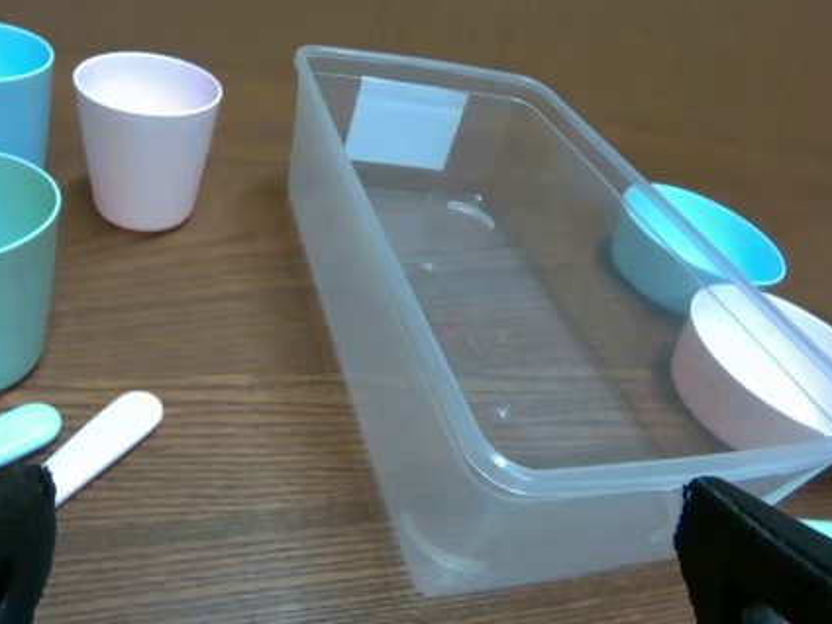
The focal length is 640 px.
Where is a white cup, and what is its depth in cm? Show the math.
Location: (148, 95)
Opposite edges: (147, 53), (147, 230)
Span in pixels = 230 - 53 = 177 px
True span ≈ 10.2 cm
Depth = focal length * true span / span in pixels = 640 * 10.2 / 177 = 36.9 cm
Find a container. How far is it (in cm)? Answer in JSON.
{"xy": [536, 440], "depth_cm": 32.7}
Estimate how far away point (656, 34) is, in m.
0.685
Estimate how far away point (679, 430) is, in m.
0.337
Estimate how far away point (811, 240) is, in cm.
61.7
